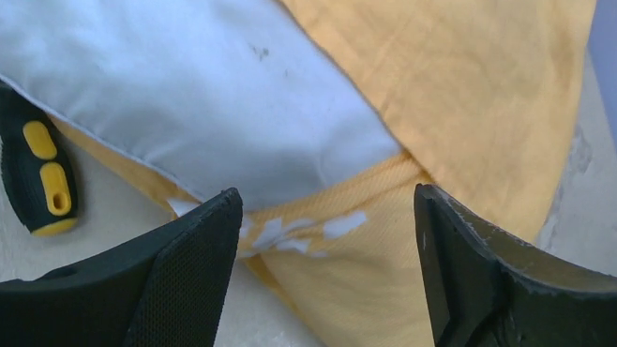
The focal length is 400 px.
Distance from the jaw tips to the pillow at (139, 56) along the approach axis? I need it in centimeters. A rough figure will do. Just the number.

4

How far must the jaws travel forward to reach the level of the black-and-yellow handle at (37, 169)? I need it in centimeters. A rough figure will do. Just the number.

4

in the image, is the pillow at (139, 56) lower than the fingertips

no

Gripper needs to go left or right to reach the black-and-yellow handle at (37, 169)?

left

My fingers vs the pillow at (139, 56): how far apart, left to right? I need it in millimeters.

74 left

